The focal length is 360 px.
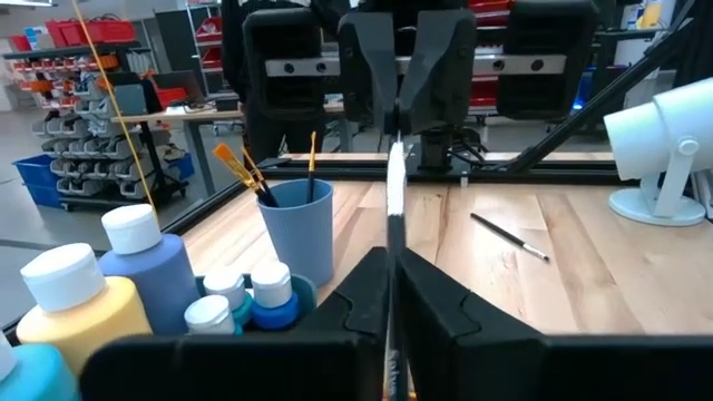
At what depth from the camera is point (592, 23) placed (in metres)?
0.18

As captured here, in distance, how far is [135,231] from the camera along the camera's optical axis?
0.21 m

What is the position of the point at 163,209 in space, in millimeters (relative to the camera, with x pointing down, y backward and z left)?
(52, -2952, 1615)

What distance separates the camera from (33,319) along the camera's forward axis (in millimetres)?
170

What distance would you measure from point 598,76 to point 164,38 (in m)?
4.96

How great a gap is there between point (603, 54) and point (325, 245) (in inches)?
161.92

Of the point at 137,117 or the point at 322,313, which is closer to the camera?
the point at 322,313

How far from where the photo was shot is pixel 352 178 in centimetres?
71.2

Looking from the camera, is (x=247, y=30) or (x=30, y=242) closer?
(x=247, y=30)

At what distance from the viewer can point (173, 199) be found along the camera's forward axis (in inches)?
122.37

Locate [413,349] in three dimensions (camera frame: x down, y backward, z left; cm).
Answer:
(3.4, -8.4, -1.3)

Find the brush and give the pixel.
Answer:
[396,189]

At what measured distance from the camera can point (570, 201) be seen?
21.40 inches

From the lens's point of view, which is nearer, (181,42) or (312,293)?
(312,293)

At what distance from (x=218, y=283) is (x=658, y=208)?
524mm

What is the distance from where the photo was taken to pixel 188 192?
3.21 meters

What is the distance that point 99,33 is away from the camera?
2.35 m

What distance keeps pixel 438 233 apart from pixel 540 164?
0.28 metres
